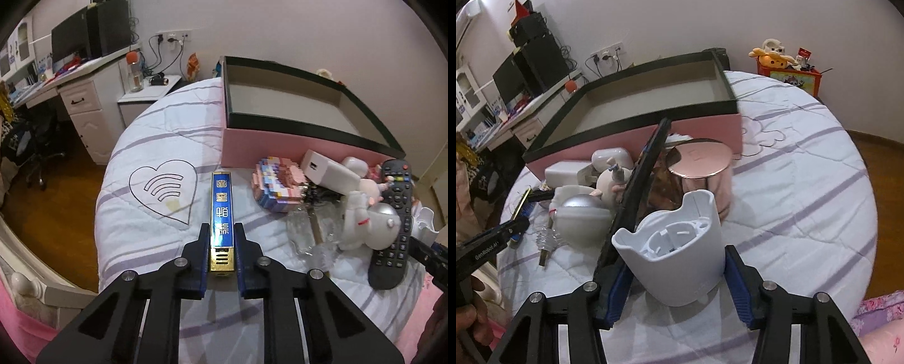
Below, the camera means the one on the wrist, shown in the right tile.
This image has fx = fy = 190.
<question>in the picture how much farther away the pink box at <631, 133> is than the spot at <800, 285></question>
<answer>8.0 centimeters</answer>
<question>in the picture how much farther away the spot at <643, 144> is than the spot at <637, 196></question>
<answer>6.9 centimeters</answer>
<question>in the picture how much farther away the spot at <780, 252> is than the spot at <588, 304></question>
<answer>5.9 centimeters</answer>
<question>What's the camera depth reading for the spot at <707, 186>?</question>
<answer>11.8 centimeters</answer>
